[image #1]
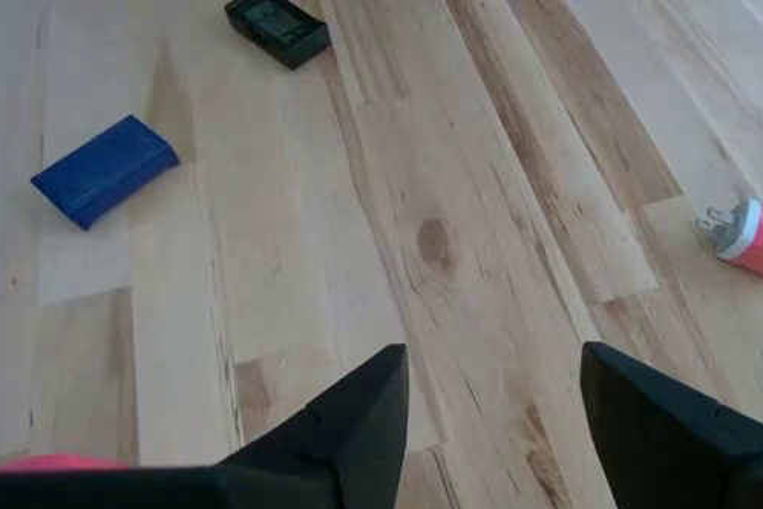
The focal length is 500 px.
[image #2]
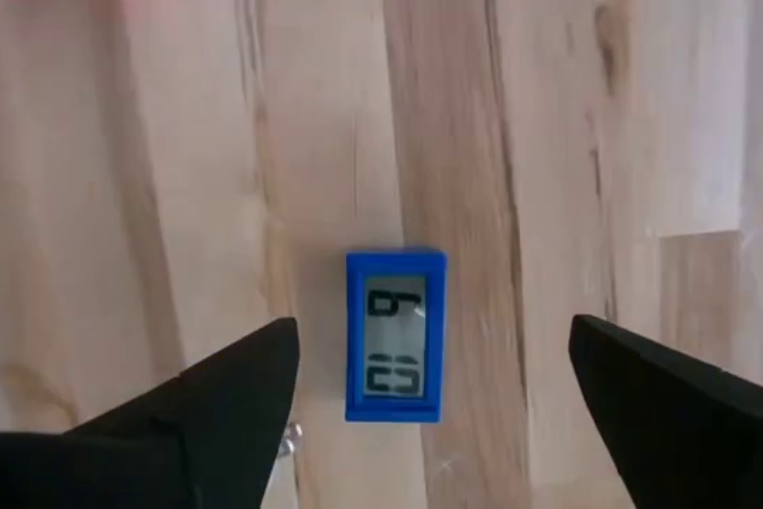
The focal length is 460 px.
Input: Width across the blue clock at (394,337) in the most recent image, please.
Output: Around 3.6 cm, I'd say.
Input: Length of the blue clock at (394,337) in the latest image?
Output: 6.4 cm.
